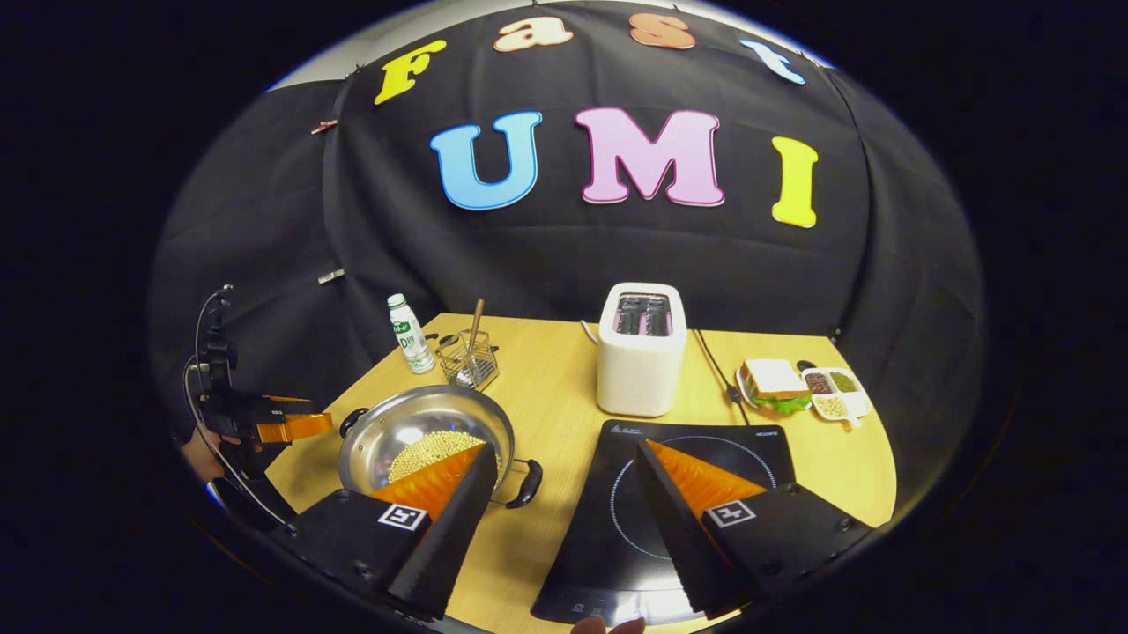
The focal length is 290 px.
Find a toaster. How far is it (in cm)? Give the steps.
Location: (642, 350)
Opposite edges: (598, 345), (683, 353)
Apparent size = sqrt((683 - 598)^2 + (353 - 345)^2) = 85 px
Physical size: about 12.0 cm
Depth = focal length * physical size / apparent size = 290 * 12.0 / 85 = 40.9 cm
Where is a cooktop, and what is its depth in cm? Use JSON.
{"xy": [634, 507], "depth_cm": 25.3}
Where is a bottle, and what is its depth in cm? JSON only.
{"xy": [410, 335], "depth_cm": 55.4}
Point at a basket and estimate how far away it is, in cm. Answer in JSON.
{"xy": [467, 361], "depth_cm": 53.7}
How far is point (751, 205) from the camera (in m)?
0.588
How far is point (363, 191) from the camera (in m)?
0.660
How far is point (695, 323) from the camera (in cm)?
80.2
